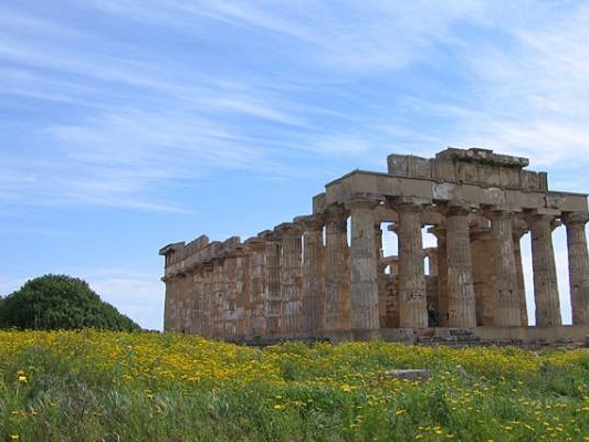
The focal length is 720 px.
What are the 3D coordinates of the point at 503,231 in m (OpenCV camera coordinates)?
(9.29, 0.47, 31.47)

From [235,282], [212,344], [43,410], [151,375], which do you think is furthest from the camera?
[235,282]

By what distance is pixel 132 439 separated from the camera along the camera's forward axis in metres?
8.11

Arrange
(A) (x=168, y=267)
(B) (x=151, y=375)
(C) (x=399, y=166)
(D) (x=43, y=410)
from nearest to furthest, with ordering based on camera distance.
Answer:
(D) (x=43, y=410) < (B) (x=151, y=375) < (C) (x=399, y=166) < (A) (x=168, y=267)

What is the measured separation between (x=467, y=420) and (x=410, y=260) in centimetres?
1953

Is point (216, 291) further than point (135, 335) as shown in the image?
Yes

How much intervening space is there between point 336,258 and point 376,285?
3093mm

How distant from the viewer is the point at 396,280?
4000cm

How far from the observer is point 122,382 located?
10594mm

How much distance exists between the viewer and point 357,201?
28.2 m

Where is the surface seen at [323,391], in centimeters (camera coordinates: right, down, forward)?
(42, 252, 1056)

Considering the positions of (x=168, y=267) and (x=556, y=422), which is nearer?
(x=556, y=422)

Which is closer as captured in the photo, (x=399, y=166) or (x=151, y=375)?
(x=151, y=375)

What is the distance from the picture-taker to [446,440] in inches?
355

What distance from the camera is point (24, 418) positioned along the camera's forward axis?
8179 mm

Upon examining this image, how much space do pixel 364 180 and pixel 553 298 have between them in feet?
36.0

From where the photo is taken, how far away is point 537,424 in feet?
31.4

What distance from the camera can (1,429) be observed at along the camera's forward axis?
8.04 meters

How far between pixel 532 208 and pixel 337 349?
1608 centimetres

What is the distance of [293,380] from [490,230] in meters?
23.6

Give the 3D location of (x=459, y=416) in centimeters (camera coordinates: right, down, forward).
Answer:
(225, 267, 972)

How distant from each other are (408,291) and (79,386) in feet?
65.7

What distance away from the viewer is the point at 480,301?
120 ft
